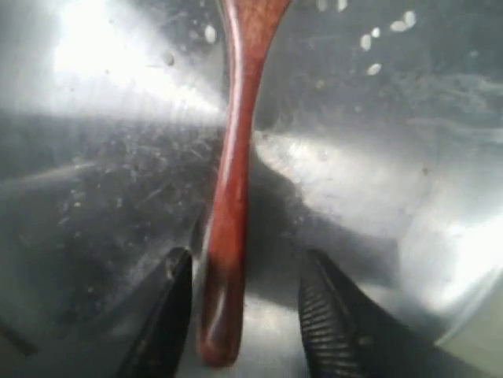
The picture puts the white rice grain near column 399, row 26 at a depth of 5.0 inches.
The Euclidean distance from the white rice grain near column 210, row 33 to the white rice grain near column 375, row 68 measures 2.2 inches.
